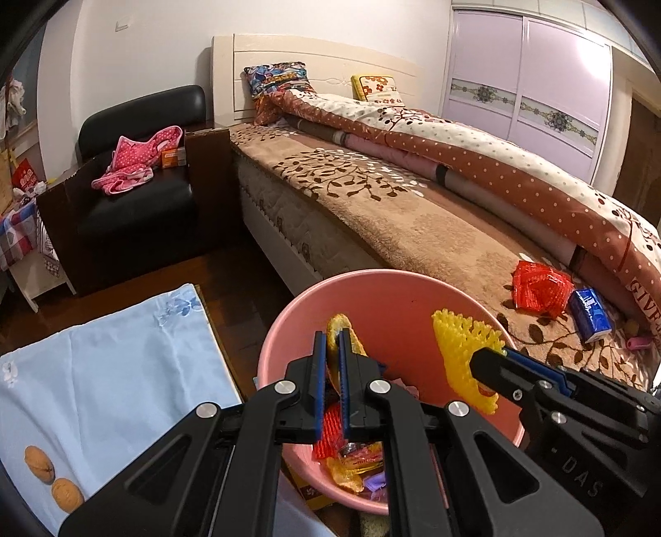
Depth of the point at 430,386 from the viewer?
Roughly 0.301 metres.

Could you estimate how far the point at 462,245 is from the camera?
Somewhere near 0.339 metres.

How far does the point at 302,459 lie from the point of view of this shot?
About 0.117 metres from the camera.

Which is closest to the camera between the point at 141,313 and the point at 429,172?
The point at 141,313 is the nearer one.

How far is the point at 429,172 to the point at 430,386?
It comes to 0.461 metres.

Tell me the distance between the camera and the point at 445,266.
The camera is 0.310 metres from the point at 445,266.

